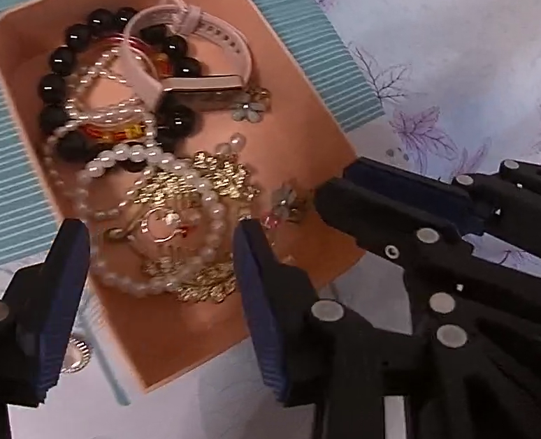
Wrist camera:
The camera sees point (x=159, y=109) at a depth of 19.2 cm.
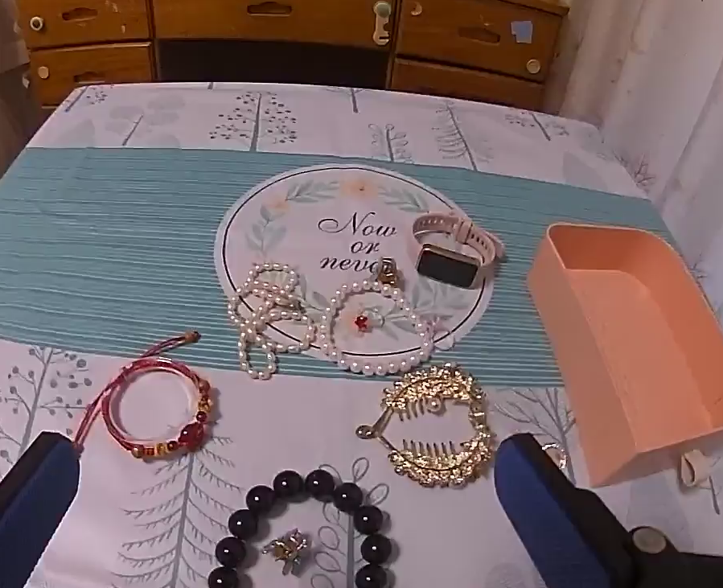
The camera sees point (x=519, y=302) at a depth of 34.9 cm.
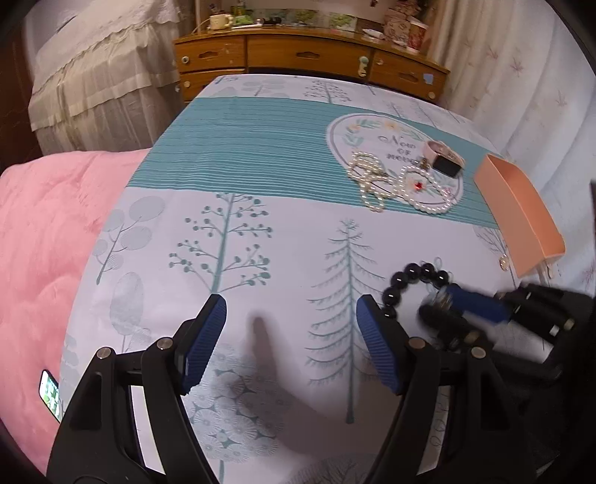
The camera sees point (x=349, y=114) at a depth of 32.0 cm.
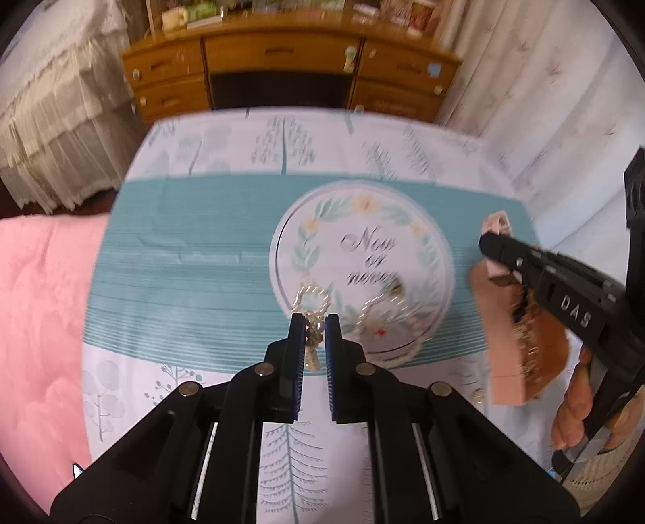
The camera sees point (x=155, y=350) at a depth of 19.3 cm.
